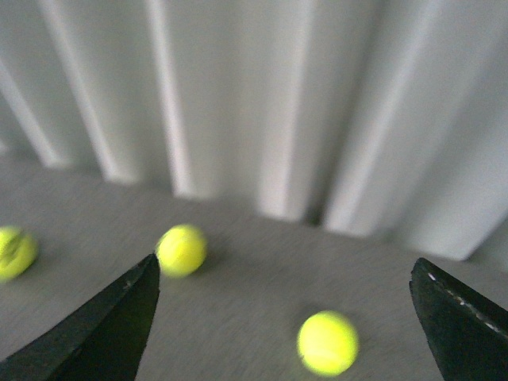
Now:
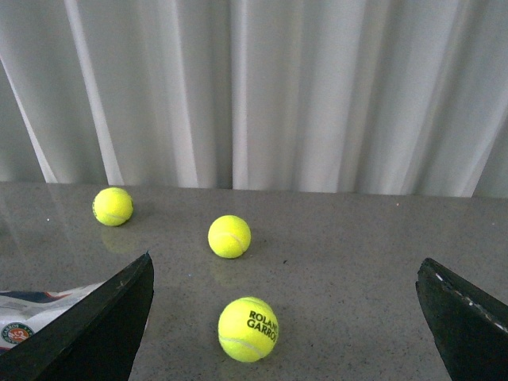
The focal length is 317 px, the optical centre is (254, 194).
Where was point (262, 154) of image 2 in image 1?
[377, 200]
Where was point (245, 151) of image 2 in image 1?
[357, 197]
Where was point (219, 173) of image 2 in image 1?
[312, 203]
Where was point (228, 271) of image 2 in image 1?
out of view
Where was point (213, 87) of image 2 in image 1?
[334, 109]
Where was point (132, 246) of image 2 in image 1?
[200, 313]
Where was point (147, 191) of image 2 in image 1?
[221, 213]
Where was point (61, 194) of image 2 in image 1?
[124, 199]
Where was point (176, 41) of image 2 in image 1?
[300, 48]
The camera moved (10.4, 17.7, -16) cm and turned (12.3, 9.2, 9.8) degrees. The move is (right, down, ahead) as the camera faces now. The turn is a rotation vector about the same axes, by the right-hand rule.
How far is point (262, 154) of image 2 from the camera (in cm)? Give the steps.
Same point in image 1: (377, 200)
Lens distortion: small
Corrected for the turn = (377, 200) rotated by (-12.3, -9.2, -9.8) degrees = (328, 251)
Parallax in y = 251 − 154 = 97 px
Pixels from centre = 251 − 194 = 57 px
Depth = (focal length × move down − pixels from centre × move ahead) / parallax = (317 × 17.7 − 57 × (-16)) / 97 = (5610.9 − (-912)) / 97 = 6522.9 / 97 = 67.2 cm
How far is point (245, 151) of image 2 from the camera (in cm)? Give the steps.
Same point in image 1: (357, 197)
Lens distortion: small
Corrected for the turn = (357, 197) rotated by (-12.3, -9.2, -9.8) degrees = (309, 251)
Parallax in y = 251 − 151 = 100 px
Pixels from centre = 251 − 194 = 57 px
Depth = (focal length × move down − pixels from centre × move ahead) / parallax = (317 × 17.7 − 57 × (-16)) / 100 = (5610.9 − (-912)) / 100 = 6522.9 / 100 = 65.2 cm
